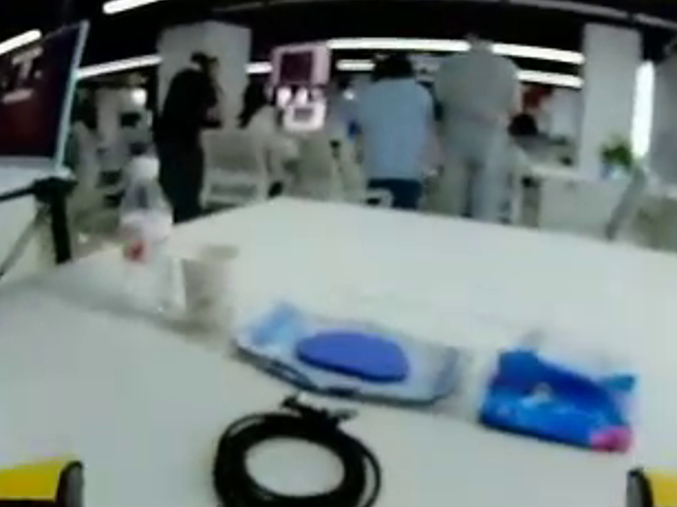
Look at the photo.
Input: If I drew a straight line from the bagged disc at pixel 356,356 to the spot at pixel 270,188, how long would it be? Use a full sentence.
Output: A straight line from the bagged disc at pixel 356,356 to the spot at pixel 270,188 would be 9.3 feet long.
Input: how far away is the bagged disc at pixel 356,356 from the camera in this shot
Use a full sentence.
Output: The bagged disc at pixel 356,356 has a depth from the camera of 1.4 feet.
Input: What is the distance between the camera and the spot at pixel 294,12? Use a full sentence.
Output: The estimated depth of the spot at pixel 294,12 from the camera is 17.8 feet.
